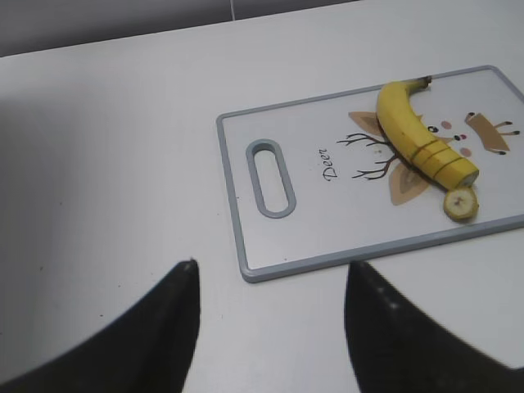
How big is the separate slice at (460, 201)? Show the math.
Real span ≈ 3.1 cm
Edge pixels: (460, 187), (460, 221)
Span in the image = 221 - 187 = 34 px
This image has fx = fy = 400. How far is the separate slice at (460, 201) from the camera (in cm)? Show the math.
Distance from the camera = focal length × real span / span in the image = 400 × 3.1 / 34 = 36.5 cm
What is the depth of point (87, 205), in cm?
41.8
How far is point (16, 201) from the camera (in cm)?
42.4
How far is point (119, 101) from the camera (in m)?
0.519
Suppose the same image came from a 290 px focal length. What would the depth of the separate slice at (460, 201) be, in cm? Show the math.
Distance from the camera = focal length × real span / span in the image = 290 × 3.1 / 34 = 26.4 cm
